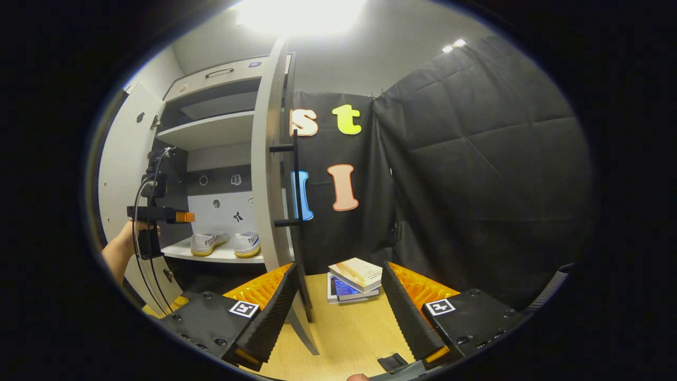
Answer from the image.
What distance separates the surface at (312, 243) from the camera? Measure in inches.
39.9 inches
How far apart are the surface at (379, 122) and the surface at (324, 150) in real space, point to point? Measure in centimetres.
52.5 centimetres
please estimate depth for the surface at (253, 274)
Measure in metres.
0.600 metres
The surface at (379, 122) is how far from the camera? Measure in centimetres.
119.8 centimetres
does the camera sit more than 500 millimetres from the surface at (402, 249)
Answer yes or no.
yes
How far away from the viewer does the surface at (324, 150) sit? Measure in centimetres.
109.3 centimetres
